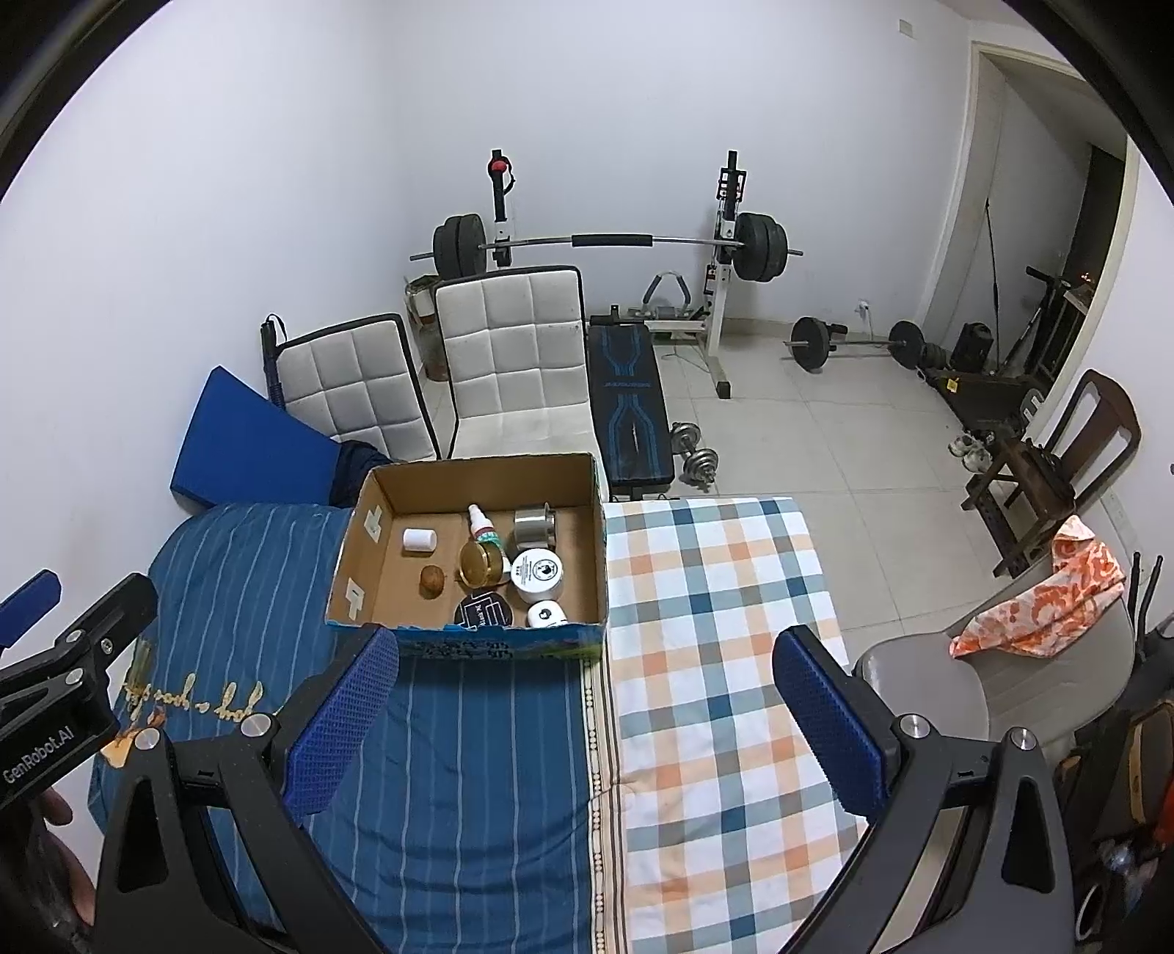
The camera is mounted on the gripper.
required jaw opening for the white cylinder @ [536, 574]:
0.065 metres
distant one of the cardboard box, the blue striped cloth:
The cardboard box
